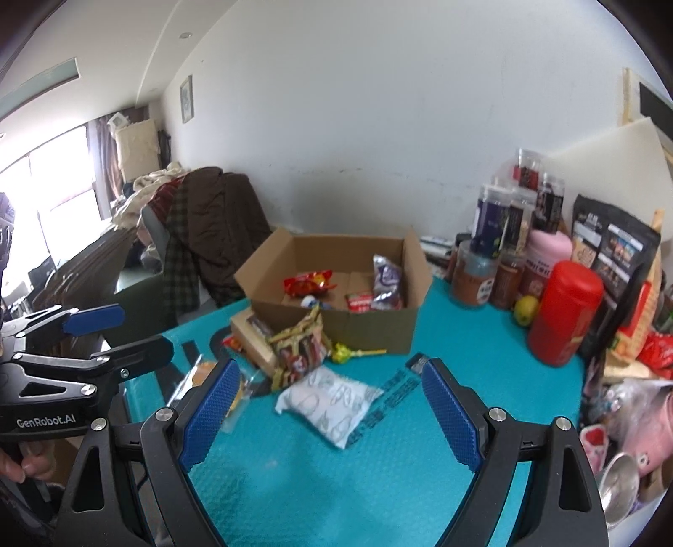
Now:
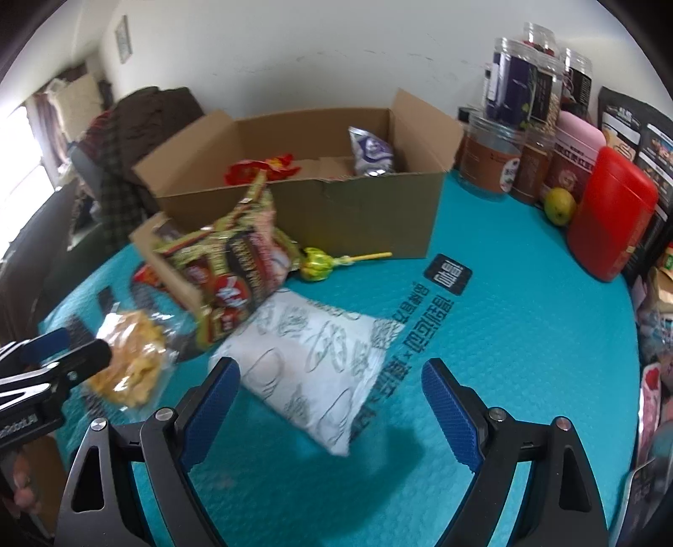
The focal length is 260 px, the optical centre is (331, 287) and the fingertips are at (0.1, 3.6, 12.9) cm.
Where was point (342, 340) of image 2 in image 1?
[349, 393]
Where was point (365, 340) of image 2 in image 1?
[361, 395]
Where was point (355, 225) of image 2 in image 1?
[365, 334]
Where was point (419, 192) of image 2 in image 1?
[404, 318]
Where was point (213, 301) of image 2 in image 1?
[285, 367]
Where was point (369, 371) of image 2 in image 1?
[361, 411]
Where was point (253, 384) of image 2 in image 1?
[302, 408]
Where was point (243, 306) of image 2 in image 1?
[302, 372]
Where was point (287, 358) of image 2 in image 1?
[321, 398]
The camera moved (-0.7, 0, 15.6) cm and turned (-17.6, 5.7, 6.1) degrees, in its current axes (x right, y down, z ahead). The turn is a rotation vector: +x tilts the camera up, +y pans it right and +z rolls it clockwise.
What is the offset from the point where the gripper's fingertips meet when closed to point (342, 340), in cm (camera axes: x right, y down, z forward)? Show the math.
In image 1: (349, 393)
Lens distortion: too large to triangulate
Depth by eye ≈ 13.9 cm
Right of the camera = (x - centre x) * depth / focal length = (342 - 331) * 13.9 / 260 = 0.6 cm
Down from the camera = (y - centre y) * depth / focal length = (340 - 287) * 13.9 / 260 = 2.8 cm
From the fingertips = (right, down, depth) - fingertips = (0.6, 2.8, 13.9) - (0.1, 3.6, 12.9) = (0.5, -0.8, 1.0) cm
Would closing now pinch that exact spot? maybe
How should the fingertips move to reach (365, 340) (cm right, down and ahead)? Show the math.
In image 1: (361, 395)
Lens distortion: too large to triangulate
Depth by eye ≈ 14.5 cm
Right of the camera = (x - centre x) * depth / focal length = (365 - 331) * 14.5 / 260 = 1.9 cm
Down from the camera = (y - centre y) * depth / focal length = (340 - 287) * 14.5 / 260 = 3.0 cm
From the fingertips = (right, down, depth) - fingertips = (1.9, 3.0, 14.5) - (0.1, 3.6, 12.9) = (1.8, -0.6, 1.6) cm
Would closing now pinch that exact spot? no
